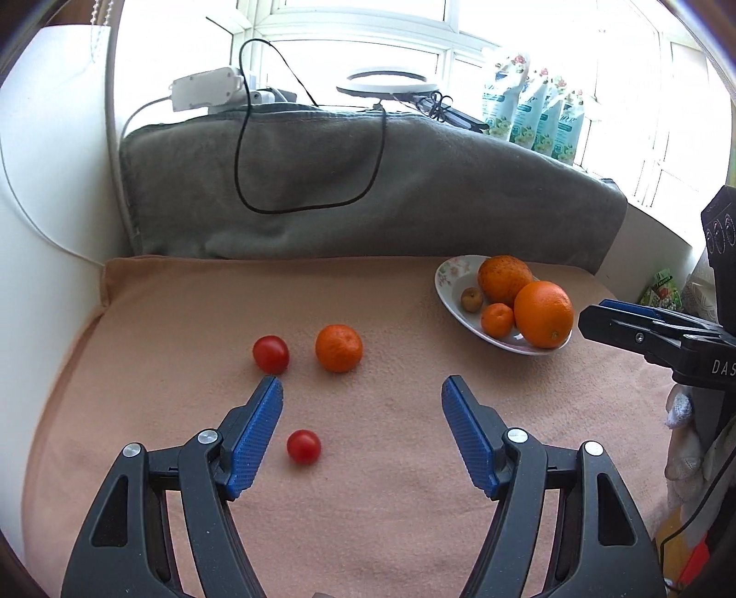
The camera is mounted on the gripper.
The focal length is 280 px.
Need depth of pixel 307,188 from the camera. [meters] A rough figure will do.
0.29 m

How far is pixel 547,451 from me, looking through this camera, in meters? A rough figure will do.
0.06 m

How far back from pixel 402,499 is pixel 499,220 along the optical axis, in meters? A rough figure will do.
0.19 m

